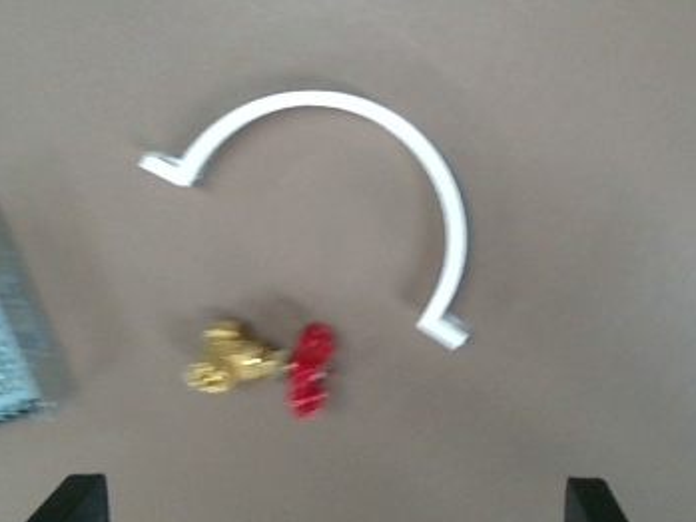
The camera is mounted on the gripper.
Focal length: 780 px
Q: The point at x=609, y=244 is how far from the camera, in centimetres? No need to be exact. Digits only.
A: 43
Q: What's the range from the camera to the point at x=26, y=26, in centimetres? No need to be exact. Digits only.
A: 43
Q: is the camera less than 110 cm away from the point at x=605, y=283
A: Yes
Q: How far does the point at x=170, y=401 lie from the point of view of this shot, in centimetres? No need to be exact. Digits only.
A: 48
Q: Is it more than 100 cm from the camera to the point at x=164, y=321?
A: No
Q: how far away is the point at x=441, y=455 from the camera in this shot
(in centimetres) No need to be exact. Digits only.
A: 47
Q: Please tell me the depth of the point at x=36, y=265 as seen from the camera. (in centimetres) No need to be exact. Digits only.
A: 46
